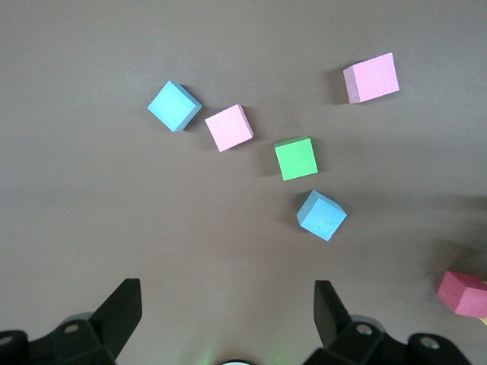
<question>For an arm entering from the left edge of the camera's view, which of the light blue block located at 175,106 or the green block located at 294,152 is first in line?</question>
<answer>the light blue block</answer>
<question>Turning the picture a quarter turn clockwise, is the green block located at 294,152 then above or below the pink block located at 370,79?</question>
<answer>above</answer>
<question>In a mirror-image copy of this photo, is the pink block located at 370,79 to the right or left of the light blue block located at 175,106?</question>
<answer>left</answer>
